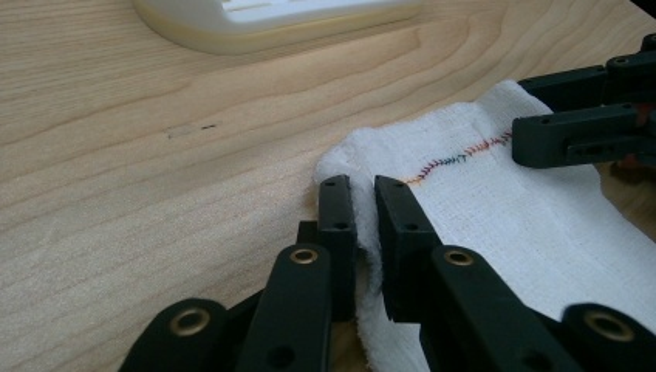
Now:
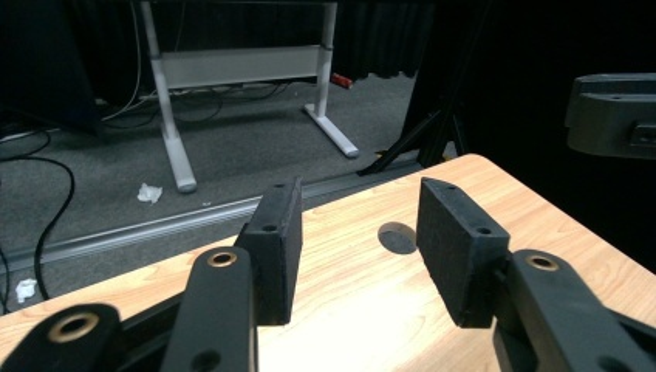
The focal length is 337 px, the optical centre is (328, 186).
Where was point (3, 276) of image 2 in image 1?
out of view
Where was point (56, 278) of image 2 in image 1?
out of view
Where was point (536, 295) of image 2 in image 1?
on the gripper
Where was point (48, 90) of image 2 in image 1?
out of view
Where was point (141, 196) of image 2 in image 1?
out of view
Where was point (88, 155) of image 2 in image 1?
out of view
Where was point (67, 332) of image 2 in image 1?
on the gripper
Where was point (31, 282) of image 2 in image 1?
out of view
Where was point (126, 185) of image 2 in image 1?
out of view
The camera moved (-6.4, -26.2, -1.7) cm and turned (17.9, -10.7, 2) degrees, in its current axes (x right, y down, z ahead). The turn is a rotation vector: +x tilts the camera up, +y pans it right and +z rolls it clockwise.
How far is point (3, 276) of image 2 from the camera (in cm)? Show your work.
Same point in image 1: out of view, so can't triangulate
Depth by eye ≈ 93.7 cm
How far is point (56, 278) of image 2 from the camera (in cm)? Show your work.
Same point in image 1: out of view, so can't triangulate
Depth by eye ≈ 95.3 cm
